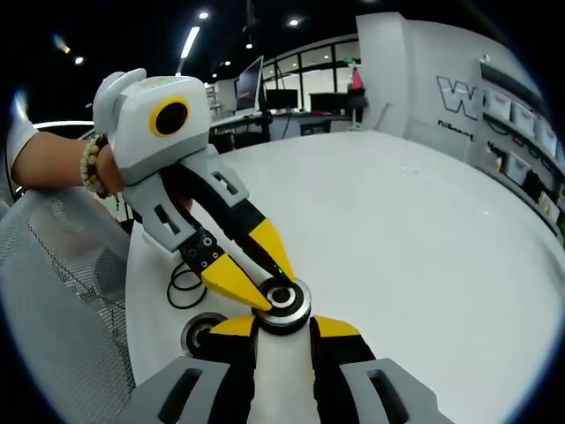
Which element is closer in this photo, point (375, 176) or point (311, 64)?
point (375, 176)

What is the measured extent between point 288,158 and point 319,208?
253 mm

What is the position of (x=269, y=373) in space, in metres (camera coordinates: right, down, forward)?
(-0.010, 0.097, 0.093)

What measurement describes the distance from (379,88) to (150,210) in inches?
96.89

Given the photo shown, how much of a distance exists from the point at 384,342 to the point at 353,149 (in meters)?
0.546

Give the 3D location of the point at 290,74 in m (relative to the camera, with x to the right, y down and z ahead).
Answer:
(0.134, -3.337, 3.161)

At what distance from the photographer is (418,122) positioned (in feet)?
2.525

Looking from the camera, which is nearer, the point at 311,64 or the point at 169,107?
the point at 169,107

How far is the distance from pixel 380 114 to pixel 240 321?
2407mm

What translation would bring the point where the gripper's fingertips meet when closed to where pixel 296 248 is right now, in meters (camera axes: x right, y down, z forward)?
(0.007, -0.037, 0.063)

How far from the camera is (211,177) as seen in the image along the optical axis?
0.422 ft

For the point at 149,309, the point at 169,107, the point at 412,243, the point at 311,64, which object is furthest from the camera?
the point at 311,64

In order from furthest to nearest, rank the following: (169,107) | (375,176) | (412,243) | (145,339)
(375,176) > (412,243) > (145,339) > (169,107)

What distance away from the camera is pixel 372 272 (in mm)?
155

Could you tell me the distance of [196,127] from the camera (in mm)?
102

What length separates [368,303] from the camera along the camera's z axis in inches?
5.13

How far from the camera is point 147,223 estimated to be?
0.095 meters

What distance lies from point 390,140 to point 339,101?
230.8 centimetres

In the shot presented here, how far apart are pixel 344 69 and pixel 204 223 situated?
11.733 feet

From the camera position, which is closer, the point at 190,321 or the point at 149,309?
the point at 190,321

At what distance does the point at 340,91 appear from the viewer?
258.5cm

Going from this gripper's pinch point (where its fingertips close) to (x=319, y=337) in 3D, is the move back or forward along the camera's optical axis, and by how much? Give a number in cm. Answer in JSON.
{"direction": "back", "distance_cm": 4.6}

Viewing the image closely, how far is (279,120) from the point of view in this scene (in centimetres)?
189.9

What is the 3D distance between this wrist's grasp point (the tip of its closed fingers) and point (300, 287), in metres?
0.019

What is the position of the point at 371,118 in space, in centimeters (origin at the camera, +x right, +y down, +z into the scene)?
(106.2, -130.3, 185.0)

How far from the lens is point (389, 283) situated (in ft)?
0.468

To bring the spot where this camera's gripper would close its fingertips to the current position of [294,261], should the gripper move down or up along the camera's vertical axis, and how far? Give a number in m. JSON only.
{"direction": "up", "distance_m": 0.027}
